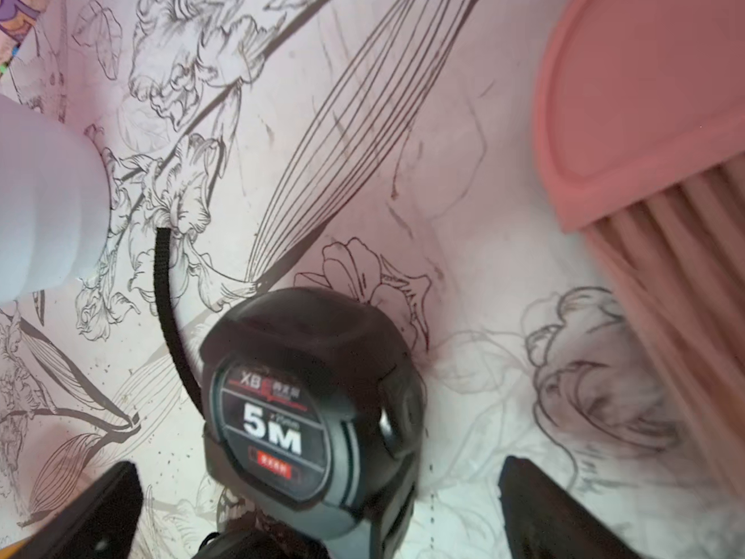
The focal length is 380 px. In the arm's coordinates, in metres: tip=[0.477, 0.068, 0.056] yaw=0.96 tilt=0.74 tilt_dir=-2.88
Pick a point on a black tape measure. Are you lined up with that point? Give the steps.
Black tape measure: pixel (308, 401)
Spot straight below the gripper: (332, 476)
Error right in the picture ≈ -0.006 m
Error up in the picture ≈ 0.017 m
Picture right, in the arm's axes = (cos(yaw), sin(yaw)) = (cos(0.96), sin(0.96)) = (0.574, 0.819)
Picture up, in the arm's axes = (-sin(yaw), cos(yaw)) = (-0.819, 0.574)
Move = error right × picture right + error up × picture up = -0.006 × (0.574, 0.819) + 0.017 × (-0.819, 0.574) = (-0.017, 0.005) m
Goal = tip + move = (0.477, 0.068) + (-0.017, 0.005) = (0.460, 0.073) m
Distance to move = √((-0.017)² + 0.005²) = 0.018 m
Lined up (within 0.02 m)? 0.018 < 0.02, so yes
